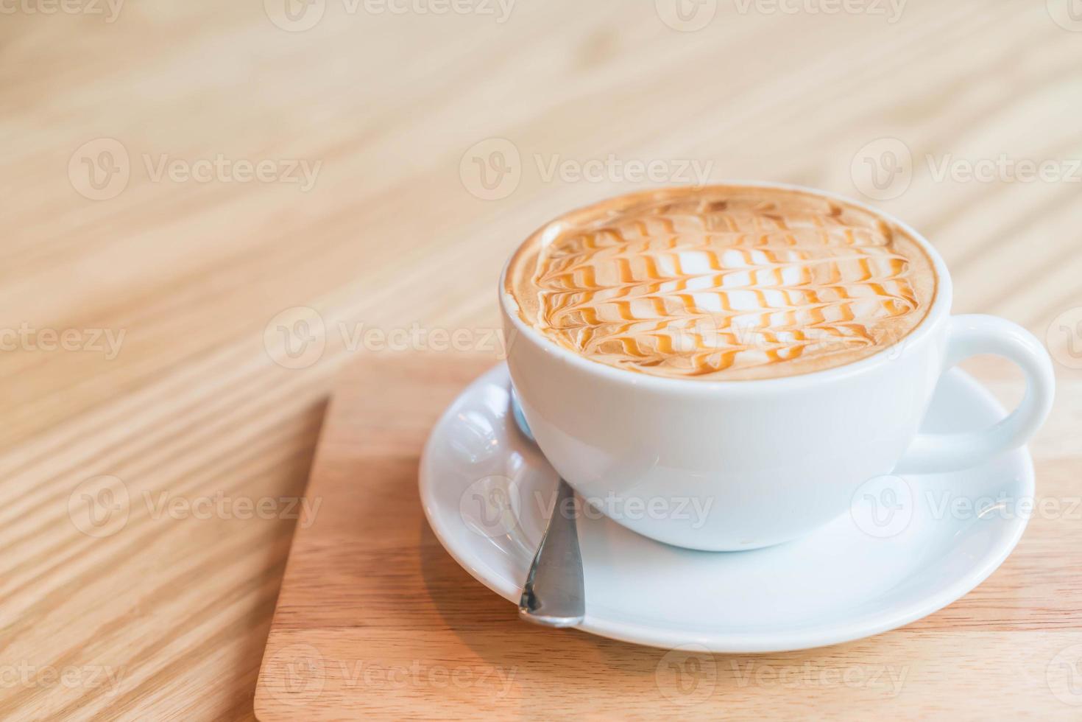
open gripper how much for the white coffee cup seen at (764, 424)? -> That'd be about 0.089 meters.
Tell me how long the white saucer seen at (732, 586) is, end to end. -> Around 0.151 meters, longest side.
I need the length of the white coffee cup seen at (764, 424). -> close to 0.126 meters
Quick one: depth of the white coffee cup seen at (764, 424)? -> 0.359 meters.
